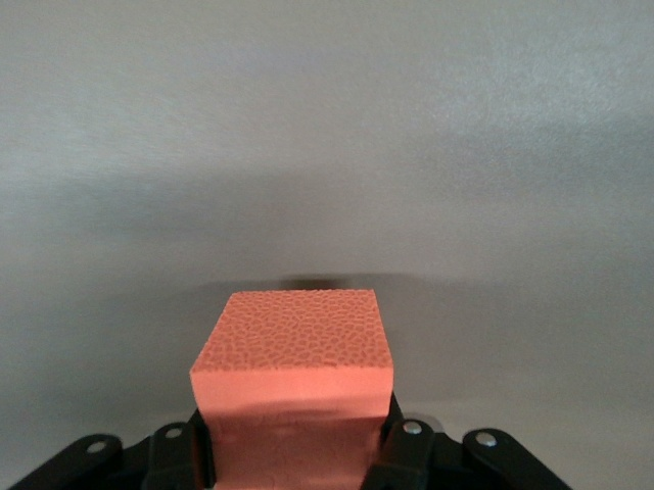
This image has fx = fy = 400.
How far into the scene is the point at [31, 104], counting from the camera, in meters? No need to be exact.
about 0.18 meters
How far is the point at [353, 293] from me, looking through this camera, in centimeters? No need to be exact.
about 16 centimeters
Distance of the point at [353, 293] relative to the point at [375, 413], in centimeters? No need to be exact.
about 5 centimeters
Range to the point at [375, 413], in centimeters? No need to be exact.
about 12 centimeters
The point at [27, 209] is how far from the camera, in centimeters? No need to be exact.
about 19 centimeters
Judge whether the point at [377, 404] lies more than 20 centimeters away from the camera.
nope
